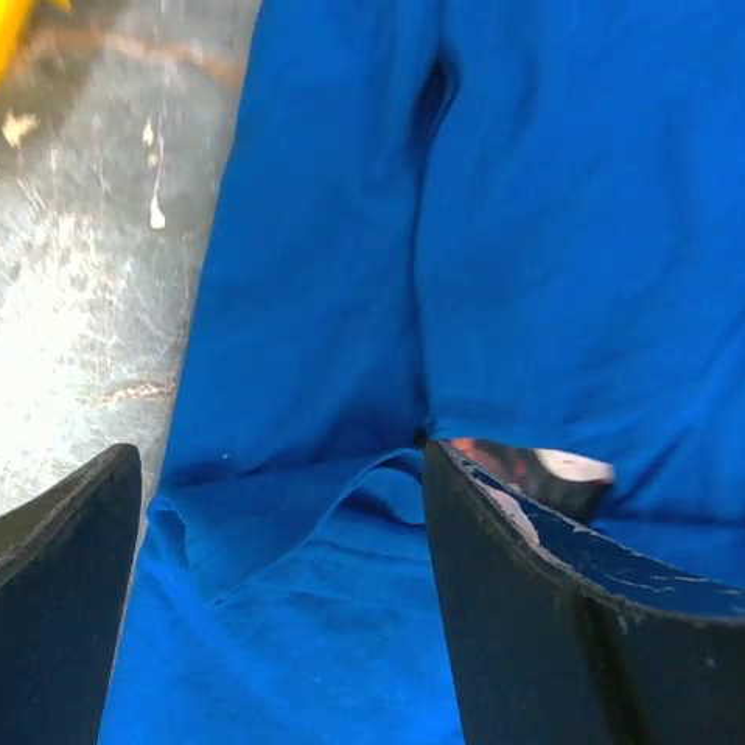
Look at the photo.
Taken left-right from the claw, the blue cloth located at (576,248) is located 9.6 centimetres right.
Looking down the gripper's axis, the fingertips are behind the blue cloth by 8.9 centimetres.
